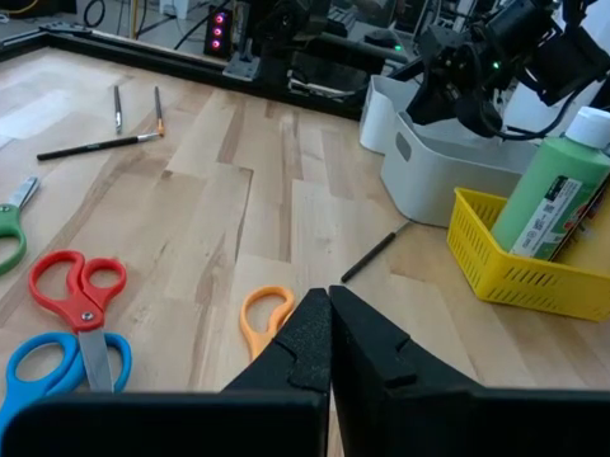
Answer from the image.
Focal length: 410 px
Is a gripper opening of 0.023 metres wide enough to fit around the green bottle?
(A) No
(B) Yes
A
hey, in this photo is the green bottle on the left or right side of the orange scissors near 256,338?
(A) left
(B) right
B
Which way along the image's horizontal axis does the yellow tray near 528,283 need to go to meet the orange scissors? Select left or right.
(A) left
(B) right
A
Which way, up or down in the image, would the green bottle have to slide to end up at the orange scissors?
(A) down
(B) up
A
